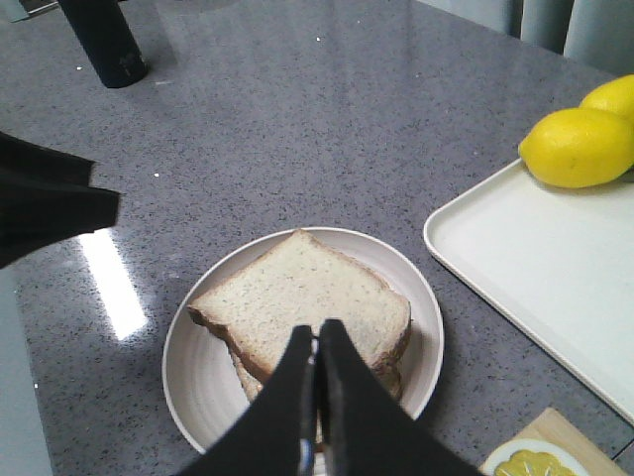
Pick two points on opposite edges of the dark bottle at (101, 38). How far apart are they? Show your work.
Real span ≈ 6.7 cm
Opposite edges: (84, 48), (127, 24)
Apparent span = √((127 - 84)² + (48 - 24)²) = 49 px
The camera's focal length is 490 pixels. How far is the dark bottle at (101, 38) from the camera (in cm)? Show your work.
Depth = focal length · real span / apparent span = 490 · 6.7 / 49 = 67.0 cm
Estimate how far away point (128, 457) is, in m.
0.33
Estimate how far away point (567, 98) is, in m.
0.52
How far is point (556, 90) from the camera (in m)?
0.54
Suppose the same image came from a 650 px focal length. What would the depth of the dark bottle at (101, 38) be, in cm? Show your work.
Depth = focal length · real span / apparent span = 650 · 6.7 / 49 = 88.9 cm
